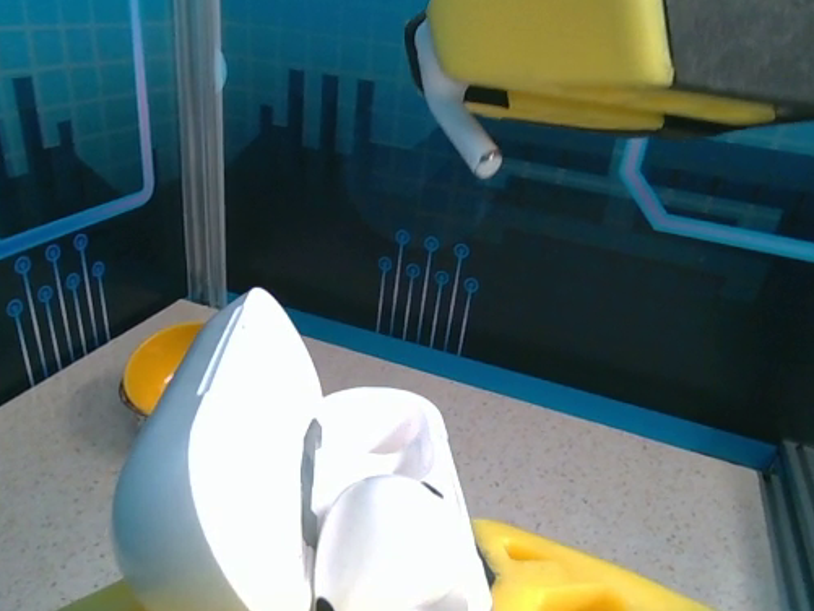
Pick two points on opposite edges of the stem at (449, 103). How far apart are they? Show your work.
Physical size: about 3.2 cm
Edges: (414, 35), (489, 178)
Apparent size = sqrt((489 - 414)^2 + (178 - 35)^2) = 161 px
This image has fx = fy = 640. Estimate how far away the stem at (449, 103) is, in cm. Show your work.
Depth = focal length * physical size / apparent size = 640 * 3.2 / 161 = 12.7 cm
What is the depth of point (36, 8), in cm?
55.9
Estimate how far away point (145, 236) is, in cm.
76.5
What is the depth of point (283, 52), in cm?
71.5
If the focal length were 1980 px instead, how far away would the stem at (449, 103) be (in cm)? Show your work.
Depth = focal length * physical size / apparent size = 1980 * 3.2 / 161 = 39.4 cm
